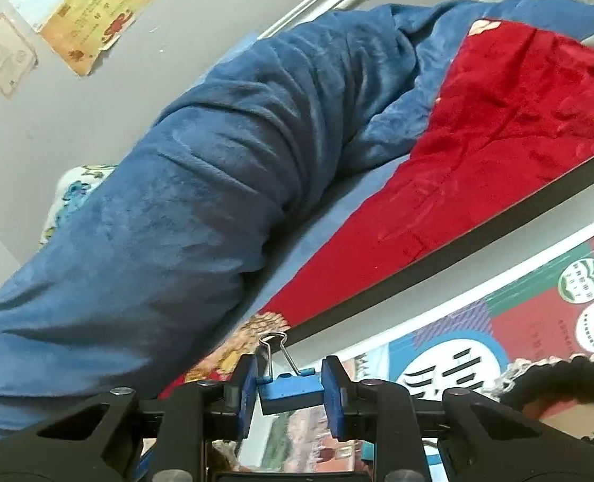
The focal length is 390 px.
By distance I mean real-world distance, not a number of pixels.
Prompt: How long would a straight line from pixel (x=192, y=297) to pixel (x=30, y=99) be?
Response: 99.3 centimeters.

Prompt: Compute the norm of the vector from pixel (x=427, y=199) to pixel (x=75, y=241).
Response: 45.0 centimeters.

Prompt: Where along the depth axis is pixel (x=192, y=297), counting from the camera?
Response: 51.5 centimeters.

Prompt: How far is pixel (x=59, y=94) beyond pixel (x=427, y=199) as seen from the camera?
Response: 59.1 centimeters.

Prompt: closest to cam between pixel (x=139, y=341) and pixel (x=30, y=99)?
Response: Pixel (x=139, y=341).

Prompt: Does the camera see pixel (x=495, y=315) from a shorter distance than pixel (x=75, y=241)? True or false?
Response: True.

